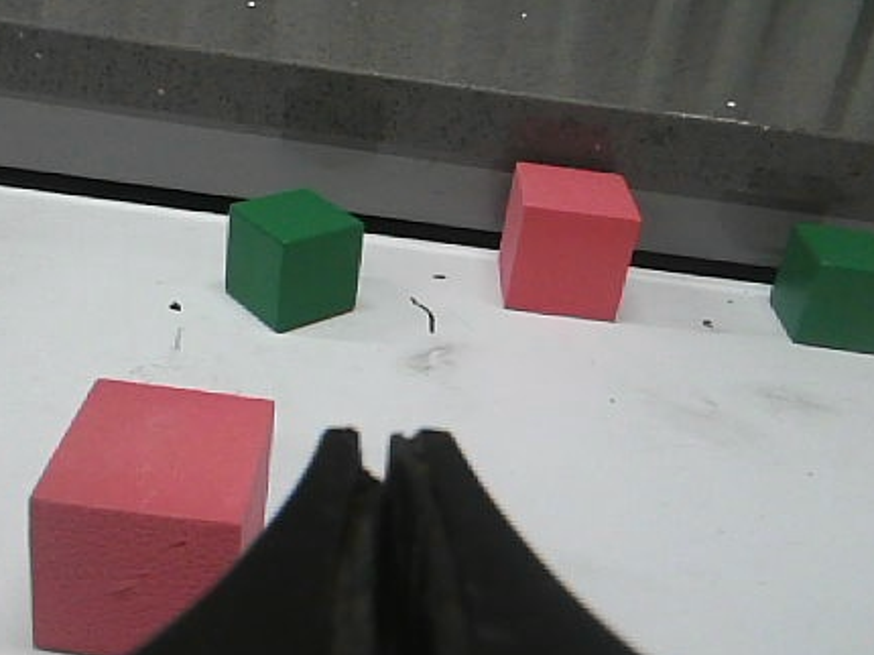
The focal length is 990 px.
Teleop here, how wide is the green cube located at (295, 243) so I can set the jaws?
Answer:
About 6.5 centimetres.
